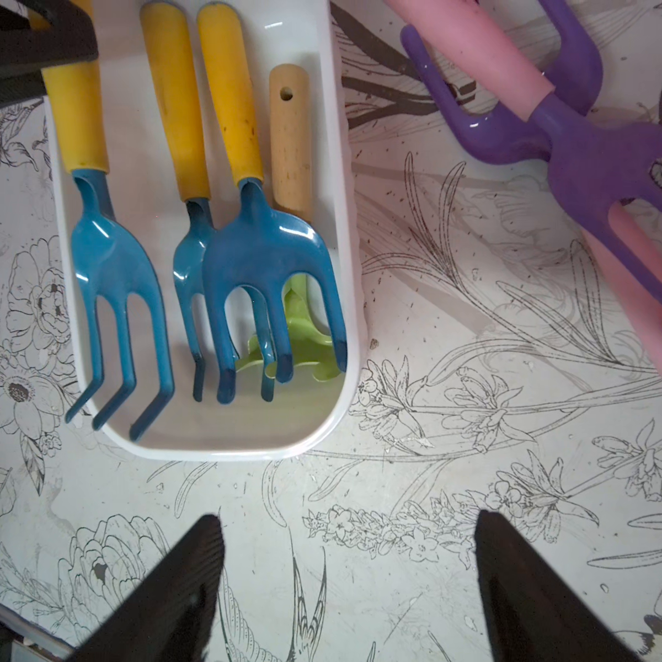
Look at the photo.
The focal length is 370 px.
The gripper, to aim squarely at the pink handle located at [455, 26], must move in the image up.
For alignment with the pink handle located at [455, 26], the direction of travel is right.
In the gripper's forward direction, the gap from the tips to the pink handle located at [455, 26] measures 15.3 centimetres.
